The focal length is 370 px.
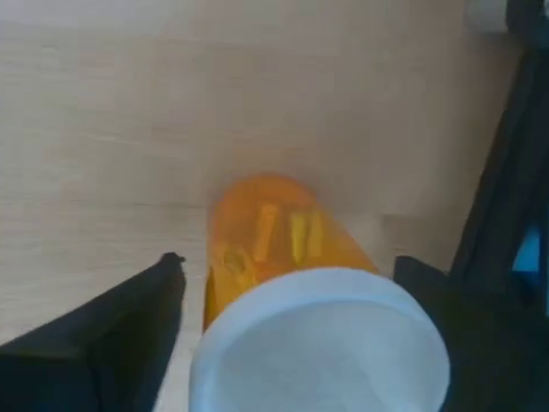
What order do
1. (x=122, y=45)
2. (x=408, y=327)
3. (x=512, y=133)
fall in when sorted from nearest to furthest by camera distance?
1. (x=408, y=327)
2. (x=122, y=45)
3. (x=512, y=133)

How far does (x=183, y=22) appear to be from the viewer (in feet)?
0.310

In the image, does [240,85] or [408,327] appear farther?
[240,85]

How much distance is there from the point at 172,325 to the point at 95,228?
0.148 ft

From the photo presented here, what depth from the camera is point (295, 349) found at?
0.064 meters

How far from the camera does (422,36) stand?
0.106 metres

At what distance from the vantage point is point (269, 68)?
0.103m

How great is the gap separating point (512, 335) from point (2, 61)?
12.8cm

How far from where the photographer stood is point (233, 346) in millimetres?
62

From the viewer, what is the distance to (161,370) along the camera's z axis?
83 millimetres

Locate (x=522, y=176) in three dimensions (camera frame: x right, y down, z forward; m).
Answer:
(0.076, -0.009, 0.115)

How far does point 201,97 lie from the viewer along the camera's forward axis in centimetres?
10.3

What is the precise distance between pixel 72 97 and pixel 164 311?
6.2cm

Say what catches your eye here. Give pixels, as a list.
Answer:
- orange pill bottle (278, 247)

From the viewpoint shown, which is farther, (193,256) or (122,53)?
(193,256)

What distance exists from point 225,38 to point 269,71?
1.4 cm

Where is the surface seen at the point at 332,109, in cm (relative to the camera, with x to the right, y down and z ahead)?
(1.7, -2.9, 11.0)

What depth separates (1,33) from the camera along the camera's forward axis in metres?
0.088
